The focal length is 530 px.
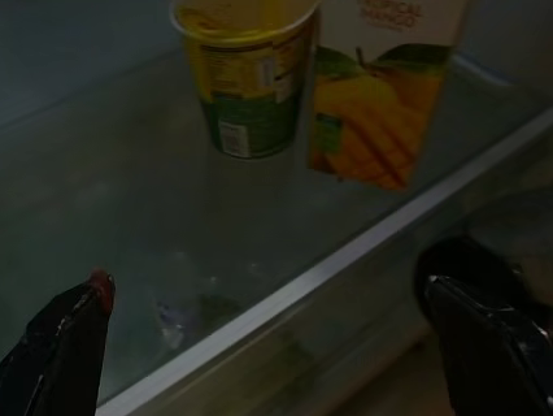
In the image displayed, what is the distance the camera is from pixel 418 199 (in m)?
0.344

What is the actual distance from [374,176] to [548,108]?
15.9 cm

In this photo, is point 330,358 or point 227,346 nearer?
point 227,346

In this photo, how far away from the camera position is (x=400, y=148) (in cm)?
30.3

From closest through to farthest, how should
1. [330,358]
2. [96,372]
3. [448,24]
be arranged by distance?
[96,372] < [448,24] < [330,358]

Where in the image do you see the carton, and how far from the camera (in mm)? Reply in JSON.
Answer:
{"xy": [395, 50], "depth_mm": 262}

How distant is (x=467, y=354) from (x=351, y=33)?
0.203m

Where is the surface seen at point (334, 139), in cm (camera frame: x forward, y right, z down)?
(31.2, 3.3, -3.9)

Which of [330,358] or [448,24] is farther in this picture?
[330,358]

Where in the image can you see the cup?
(249, 66)

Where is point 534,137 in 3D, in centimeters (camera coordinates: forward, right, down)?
(38.2, 17.7, -4.9)

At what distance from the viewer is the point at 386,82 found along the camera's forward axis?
0.908 feet

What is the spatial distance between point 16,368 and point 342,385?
0.482 m

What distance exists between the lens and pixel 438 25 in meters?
0.247

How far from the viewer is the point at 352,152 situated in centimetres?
31.5

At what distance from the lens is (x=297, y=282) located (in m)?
0.310

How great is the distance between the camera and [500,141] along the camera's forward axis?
37.8 centimetres

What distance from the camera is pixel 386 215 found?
1.110ft
